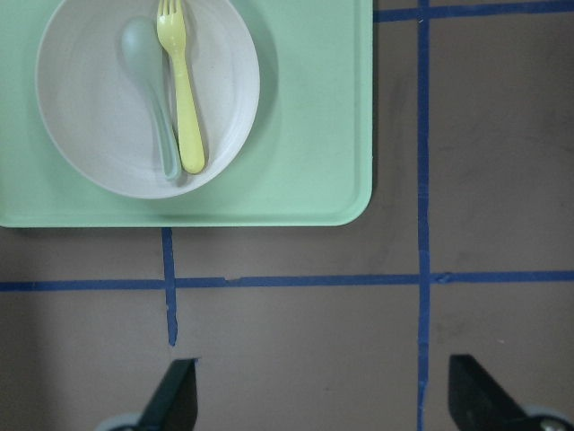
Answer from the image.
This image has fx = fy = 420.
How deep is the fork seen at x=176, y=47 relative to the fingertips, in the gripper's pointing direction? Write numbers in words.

Two hundred twenty-one millimetres

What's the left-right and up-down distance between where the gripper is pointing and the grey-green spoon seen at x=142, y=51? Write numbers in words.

Left: one hundred forty-four millimetres, up: one hundred eighty-one millimetres

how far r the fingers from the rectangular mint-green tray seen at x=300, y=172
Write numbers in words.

Two hundred forty-five millimetres

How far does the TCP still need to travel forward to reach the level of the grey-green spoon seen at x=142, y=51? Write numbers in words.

Two hundred twenty-seven millimetres

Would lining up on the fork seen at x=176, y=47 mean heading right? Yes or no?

No

